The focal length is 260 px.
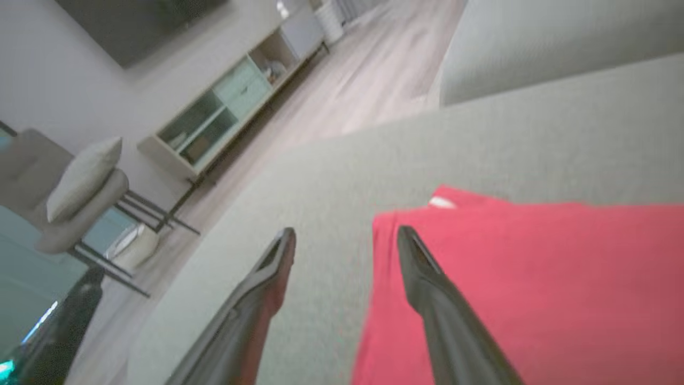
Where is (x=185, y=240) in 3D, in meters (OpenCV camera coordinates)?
(-0.976, 0.166, 1.617)

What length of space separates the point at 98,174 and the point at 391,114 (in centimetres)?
139.8

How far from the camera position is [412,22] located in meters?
1.918

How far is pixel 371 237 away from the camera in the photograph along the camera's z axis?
0.234m

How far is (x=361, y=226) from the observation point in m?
0.250

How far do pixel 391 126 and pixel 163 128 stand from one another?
1922mm

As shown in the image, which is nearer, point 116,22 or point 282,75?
point 116,22

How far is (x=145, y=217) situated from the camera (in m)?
1.890

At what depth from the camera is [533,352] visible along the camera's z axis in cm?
9.8

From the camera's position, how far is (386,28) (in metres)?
2.202

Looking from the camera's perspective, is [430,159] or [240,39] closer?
[430,159]

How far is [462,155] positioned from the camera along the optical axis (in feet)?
0.786

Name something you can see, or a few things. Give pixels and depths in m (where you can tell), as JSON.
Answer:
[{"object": "chair", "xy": [34, 170]}, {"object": "low cabinet", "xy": [229, 107], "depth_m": 1.947}, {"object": "garment", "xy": [535, 277], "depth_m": 0.114}]

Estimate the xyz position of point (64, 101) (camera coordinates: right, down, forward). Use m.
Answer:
(-1.692, -0.681, 1.510)

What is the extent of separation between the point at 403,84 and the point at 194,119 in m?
1.492

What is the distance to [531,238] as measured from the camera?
125 mm

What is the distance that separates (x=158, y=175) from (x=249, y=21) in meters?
1.672
